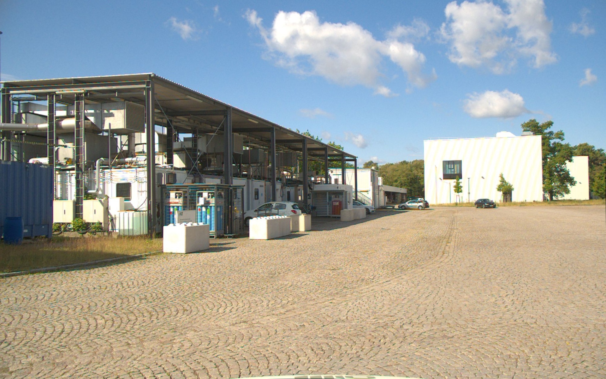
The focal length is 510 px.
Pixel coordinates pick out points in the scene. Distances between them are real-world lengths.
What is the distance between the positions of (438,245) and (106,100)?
17031mm

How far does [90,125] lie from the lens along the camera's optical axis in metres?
24.1

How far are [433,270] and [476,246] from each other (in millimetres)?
6041

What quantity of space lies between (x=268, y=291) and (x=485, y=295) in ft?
12.4

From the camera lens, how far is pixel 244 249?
55.7ft

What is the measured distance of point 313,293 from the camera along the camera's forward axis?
918 centimetres

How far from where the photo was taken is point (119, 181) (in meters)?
23.4

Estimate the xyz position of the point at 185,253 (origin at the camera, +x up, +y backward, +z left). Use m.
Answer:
(-1.98, -15.91, 3.82)

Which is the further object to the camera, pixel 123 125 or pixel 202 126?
pixel 202 126

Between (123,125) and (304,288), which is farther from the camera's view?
(123,125)

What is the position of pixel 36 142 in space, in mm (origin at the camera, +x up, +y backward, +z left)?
(2109, -25728, 13705)

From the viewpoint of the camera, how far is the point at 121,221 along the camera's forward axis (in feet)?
72.1

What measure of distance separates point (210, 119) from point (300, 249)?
20.7m

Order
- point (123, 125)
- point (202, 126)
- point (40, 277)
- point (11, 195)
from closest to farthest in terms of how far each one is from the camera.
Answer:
1. point (40, 277)
2. point (11, 195)
3. point (123, 125)
4. point (202, 126)

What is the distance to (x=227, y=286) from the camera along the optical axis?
10039 mm

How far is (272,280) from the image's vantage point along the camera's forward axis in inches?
427

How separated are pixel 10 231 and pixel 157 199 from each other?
22.8 ft

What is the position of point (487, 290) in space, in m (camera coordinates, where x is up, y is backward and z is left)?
(-1.64, -8.42, -2.97)

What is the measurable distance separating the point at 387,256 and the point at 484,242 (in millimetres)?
5620

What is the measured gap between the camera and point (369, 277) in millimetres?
10996

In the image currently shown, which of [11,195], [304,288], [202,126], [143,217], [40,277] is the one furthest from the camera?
[202,126]

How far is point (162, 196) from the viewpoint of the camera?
77.1ft

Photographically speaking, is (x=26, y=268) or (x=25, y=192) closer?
(x=26, y=268)
